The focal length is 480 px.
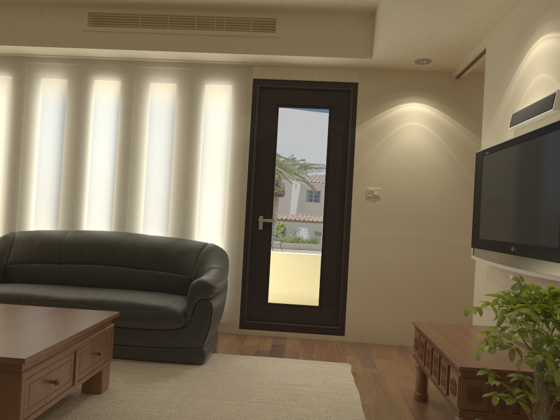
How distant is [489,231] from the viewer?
3.11 meters

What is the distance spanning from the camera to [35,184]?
478 centimetres

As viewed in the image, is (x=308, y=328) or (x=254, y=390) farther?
(x=308, y=328)

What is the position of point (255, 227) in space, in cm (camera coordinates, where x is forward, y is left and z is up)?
(469, 24, -17)

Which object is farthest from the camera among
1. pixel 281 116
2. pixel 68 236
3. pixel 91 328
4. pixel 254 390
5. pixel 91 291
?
pixel 281 116

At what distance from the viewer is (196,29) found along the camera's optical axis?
4.42m

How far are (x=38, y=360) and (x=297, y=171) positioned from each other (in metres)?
2.98

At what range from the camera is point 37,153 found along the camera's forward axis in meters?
4.78

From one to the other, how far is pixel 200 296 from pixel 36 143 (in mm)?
2507

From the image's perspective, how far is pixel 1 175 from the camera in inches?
189

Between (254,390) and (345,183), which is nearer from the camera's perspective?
(254,390)

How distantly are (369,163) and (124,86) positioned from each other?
2.50m

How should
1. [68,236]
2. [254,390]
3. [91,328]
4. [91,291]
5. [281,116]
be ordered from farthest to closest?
[281,116] → [68,236] → [91,291] → [254,390] → [91,328]

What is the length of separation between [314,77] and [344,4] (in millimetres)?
718

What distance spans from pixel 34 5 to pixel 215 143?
2091 mm

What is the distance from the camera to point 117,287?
425cm

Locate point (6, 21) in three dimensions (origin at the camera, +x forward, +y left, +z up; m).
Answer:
(4.53, 2.55, 1.76)

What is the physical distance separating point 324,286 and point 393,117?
1737 mm

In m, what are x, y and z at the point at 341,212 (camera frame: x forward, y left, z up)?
(4.64, -0.59, -0.02)

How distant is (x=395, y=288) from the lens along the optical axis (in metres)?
4.58

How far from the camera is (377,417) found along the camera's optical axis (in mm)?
2853

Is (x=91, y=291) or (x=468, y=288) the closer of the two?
(x=91, y=291)

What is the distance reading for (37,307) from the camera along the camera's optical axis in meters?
3.10
